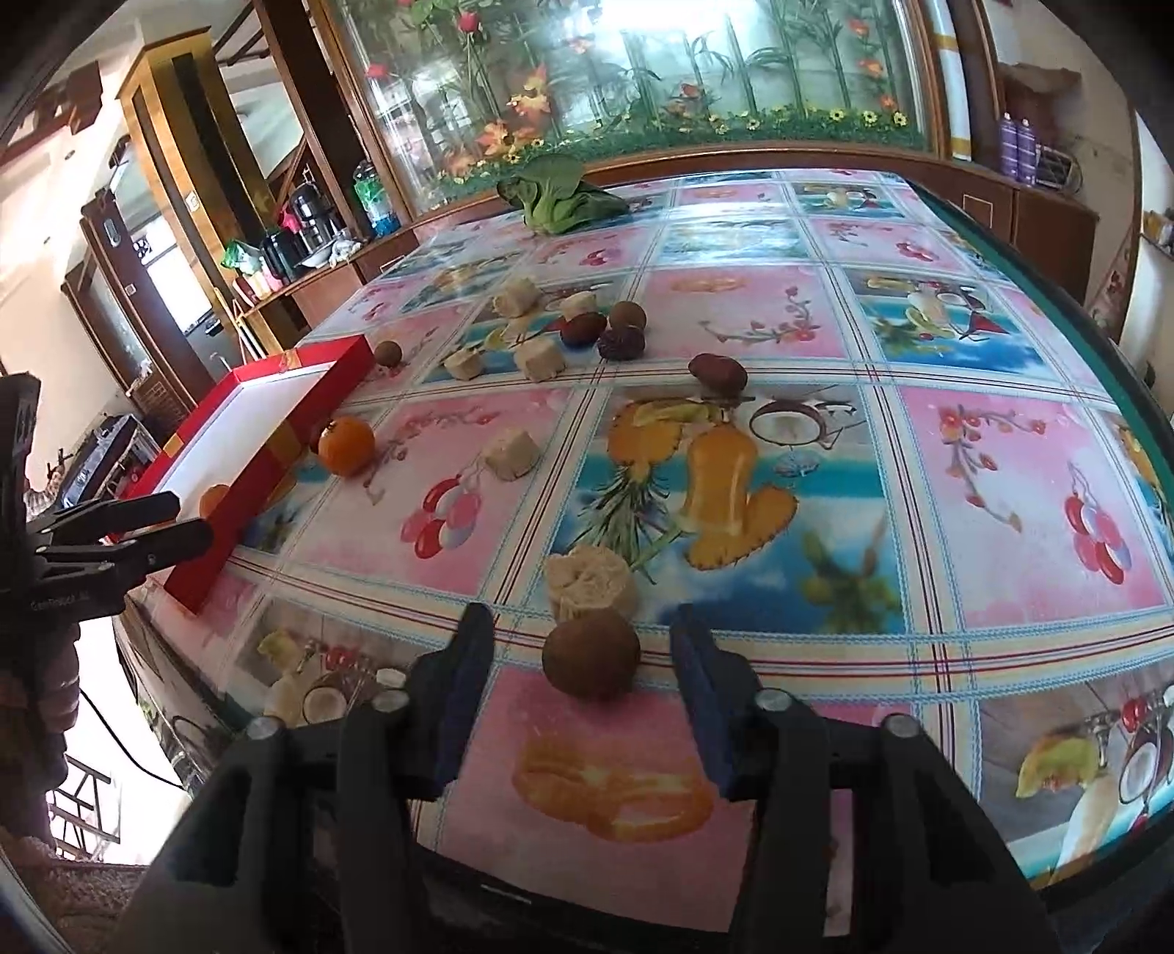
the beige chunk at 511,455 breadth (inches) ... 1
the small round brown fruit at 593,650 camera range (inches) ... 4
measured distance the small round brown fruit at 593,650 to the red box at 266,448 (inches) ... 11
